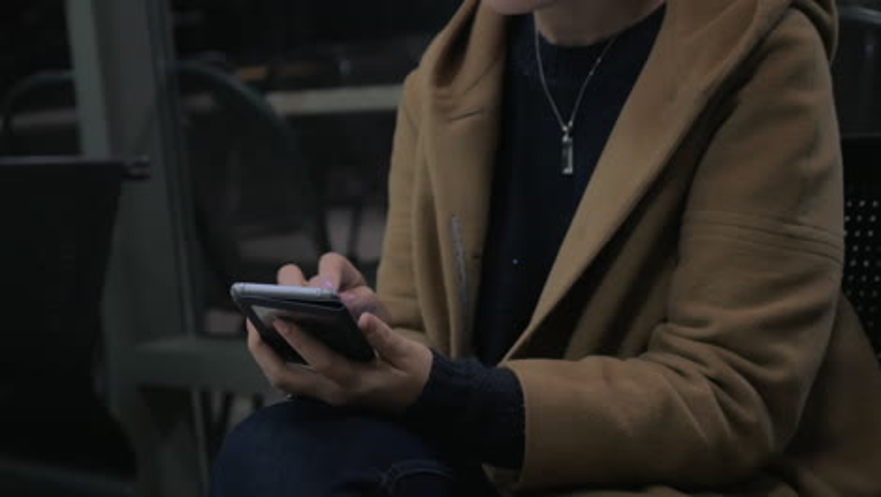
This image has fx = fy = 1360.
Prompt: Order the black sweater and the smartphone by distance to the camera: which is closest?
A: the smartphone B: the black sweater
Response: A: the smartphone

